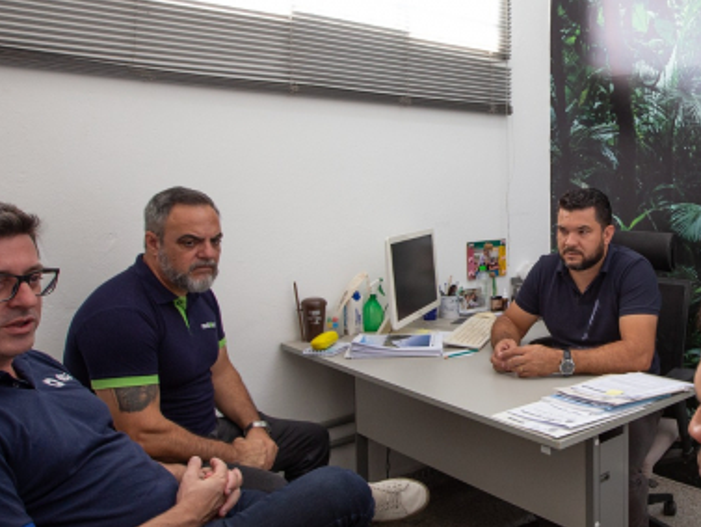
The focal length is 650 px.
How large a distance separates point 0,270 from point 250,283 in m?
1.42

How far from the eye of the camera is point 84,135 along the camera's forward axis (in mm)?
2405

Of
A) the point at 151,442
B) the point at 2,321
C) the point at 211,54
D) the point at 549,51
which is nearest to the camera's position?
the point at 2,321

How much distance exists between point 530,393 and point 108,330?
1.31 meters

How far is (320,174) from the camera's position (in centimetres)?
293

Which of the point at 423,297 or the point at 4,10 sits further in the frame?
the point at 423,297

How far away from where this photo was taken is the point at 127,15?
246 cm

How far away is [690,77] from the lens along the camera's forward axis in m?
3.14

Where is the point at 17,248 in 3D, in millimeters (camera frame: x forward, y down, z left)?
(1417, -30, 685)

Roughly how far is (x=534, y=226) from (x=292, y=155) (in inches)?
64.0

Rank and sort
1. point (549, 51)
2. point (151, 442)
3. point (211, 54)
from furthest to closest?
point (549, 51) > point (211, 54) > point (151, 442)

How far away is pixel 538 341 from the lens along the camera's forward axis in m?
2.74

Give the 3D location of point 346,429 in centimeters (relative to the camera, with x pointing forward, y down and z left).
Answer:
(308, 78, 1)

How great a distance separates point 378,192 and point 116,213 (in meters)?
1.19

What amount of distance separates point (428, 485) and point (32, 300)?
7.38 ft

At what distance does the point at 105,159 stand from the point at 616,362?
1.97m

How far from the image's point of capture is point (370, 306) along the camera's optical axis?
2930 mm

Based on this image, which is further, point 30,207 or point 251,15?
point 251,15

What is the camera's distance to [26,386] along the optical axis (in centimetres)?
145

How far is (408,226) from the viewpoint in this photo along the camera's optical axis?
3246mm

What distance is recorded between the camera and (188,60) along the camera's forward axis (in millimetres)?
2585

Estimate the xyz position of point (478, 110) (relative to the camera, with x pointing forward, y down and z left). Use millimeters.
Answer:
(3475, -824, -698)
